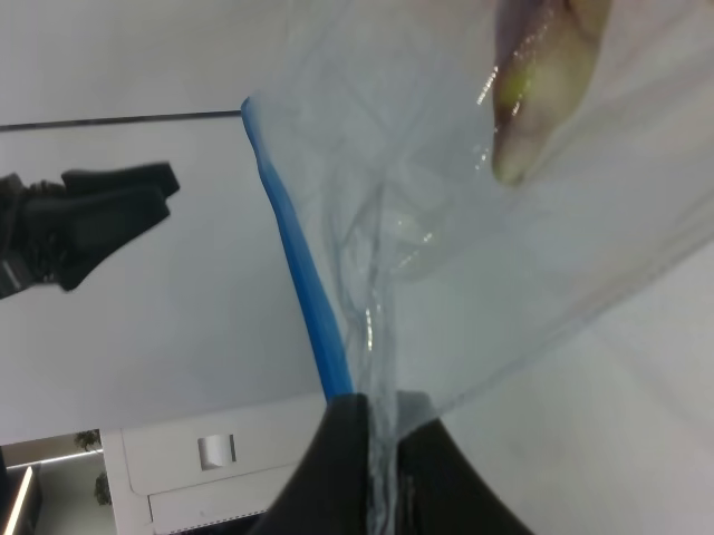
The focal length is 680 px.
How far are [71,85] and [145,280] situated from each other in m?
0.207

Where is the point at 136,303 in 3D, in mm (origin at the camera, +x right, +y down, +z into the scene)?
(-231, 36, 708)

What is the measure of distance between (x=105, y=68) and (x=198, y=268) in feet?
0.713

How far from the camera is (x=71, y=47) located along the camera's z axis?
55.7 centimetres

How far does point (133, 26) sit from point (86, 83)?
6.4 cm

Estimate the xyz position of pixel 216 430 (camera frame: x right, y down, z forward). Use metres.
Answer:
(-0.304, 0.347, 1.458)

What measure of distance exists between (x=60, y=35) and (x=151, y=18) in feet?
0.237

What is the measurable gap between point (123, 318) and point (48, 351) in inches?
3.26

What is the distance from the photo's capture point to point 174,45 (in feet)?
1.880

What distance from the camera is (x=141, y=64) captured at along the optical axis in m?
0.576

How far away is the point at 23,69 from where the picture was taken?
22.00 inches

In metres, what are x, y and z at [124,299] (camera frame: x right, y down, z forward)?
(-0.241, 0.032, 0.702)

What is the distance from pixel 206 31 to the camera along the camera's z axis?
572mm

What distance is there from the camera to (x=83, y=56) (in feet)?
1.847

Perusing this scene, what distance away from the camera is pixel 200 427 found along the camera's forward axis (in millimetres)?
1446

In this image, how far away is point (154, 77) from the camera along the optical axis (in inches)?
23.04

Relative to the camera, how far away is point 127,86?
58.5 centimetres
